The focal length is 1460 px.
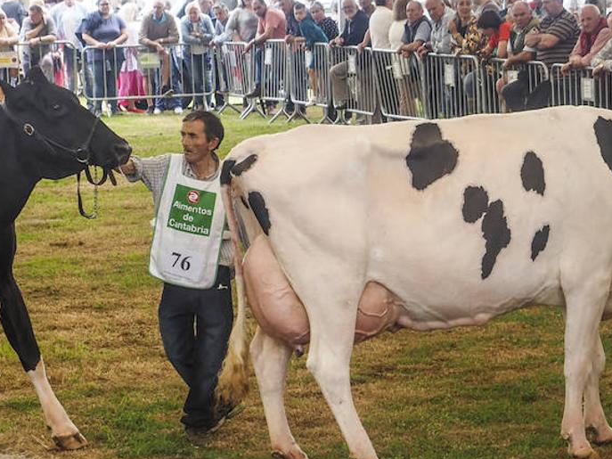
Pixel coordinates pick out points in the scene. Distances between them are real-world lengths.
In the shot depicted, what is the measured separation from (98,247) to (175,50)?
1250 centimetres

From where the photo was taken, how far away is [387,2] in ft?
70.1

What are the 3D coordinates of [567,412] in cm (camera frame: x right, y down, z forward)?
(131, 92, 734)

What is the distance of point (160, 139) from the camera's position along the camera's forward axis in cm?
2134

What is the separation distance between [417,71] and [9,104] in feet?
36.7

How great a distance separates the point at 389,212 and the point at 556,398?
197cm

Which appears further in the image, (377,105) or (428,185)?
(377,105)

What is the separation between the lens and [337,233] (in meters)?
6.99

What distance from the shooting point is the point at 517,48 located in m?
15.9

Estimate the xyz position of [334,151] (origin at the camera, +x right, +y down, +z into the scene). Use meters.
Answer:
(0.14, -0.38, 7.10)

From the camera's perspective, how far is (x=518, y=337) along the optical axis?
32.7 ft

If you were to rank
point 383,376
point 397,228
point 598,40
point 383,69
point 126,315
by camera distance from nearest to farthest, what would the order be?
point 397,228 < point 383,376 < point 126,315 < point 598,40 < point 383,69

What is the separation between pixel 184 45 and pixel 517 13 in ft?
36.3

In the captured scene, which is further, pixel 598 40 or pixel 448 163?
pixel 598 40

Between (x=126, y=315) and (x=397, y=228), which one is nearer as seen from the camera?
(x=397, y=228)

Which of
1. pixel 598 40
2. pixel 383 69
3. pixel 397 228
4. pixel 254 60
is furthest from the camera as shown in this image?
pixel 254 60

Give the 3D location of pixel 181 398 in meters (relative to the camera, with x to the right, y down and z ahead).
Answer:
(-0.74, 1.00, 8.68)

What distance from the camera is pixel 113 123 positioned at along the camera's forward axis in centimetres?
2416

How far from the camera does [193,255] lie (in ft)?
25.1

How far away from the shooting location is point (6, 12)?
30416mm

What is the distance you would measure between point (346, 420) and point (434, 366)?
2.38 metres

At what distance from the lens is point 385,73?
1991 cm

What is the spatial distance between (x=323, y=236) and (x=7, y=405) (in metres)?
2.67
